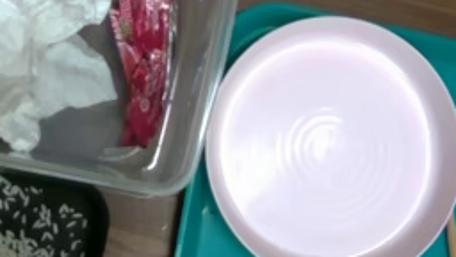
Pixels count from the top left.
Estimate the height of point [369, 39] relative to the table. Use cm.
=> 1.6 cm
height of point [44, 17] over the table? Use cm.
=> 4.2 cm
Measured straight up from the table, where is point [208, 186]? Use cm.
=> 0.0 cm
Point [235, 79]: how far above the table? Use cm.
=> 1.5 cm
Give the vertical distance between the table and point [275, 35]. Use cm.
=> 2.0 cm
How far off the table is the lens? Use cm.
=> 40.5 cm
